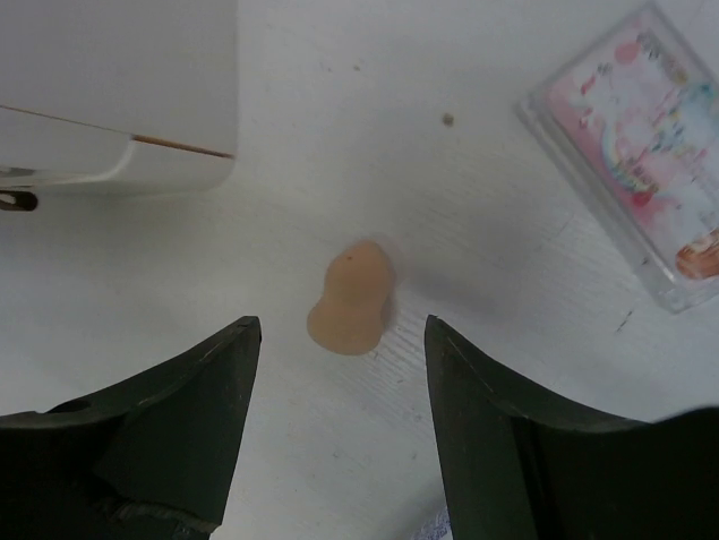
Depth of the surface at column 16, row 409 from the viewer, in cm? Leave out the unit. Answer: 34
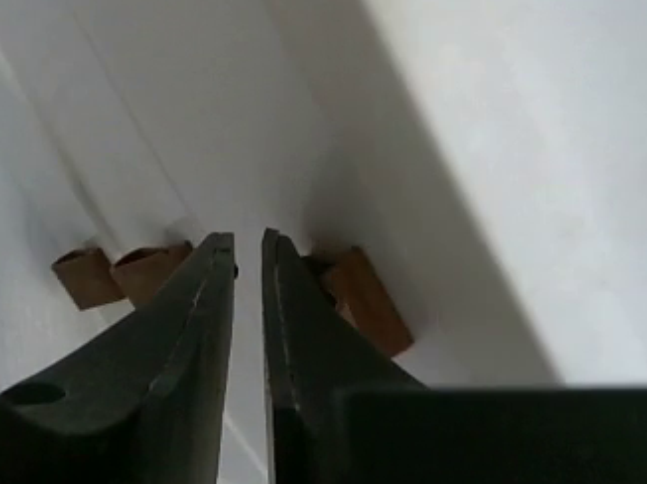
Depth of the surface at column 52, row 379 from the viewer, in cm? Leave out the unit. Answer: 8
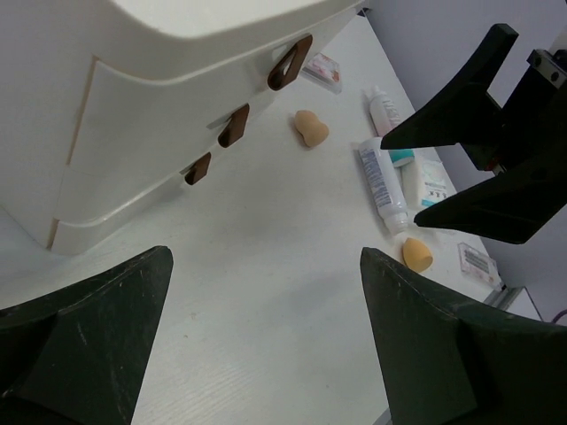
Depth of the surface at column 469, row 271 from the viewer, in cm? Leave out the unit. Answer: 66
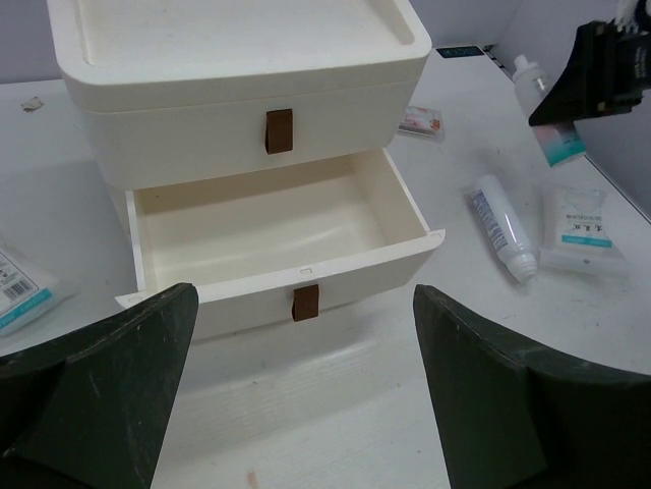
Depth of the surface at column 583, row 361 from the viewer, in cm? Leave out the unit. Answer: 8
